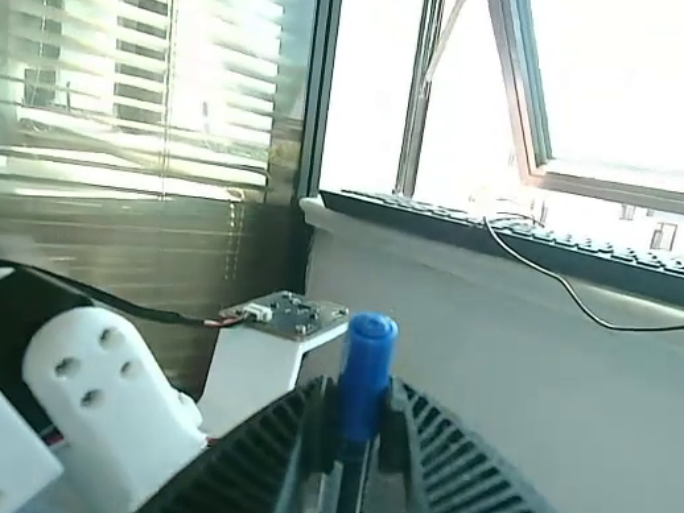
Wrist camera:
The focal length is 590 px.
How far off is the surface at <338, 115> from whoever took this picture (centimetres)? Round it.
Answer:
I'd say 81 centimetres.
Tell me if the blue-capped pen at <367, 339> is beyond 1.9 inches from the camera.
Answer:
Yes
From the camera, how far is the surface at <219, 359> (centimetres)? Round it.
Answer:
21 centimetres or so.
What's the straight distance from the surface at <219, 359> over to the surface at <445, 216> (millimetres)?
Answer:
It comes to 392 millimetres.
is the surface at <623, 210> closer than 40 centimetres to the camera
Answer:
No
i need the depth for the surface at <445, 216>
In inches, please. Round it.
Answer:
22 inches, roughly.
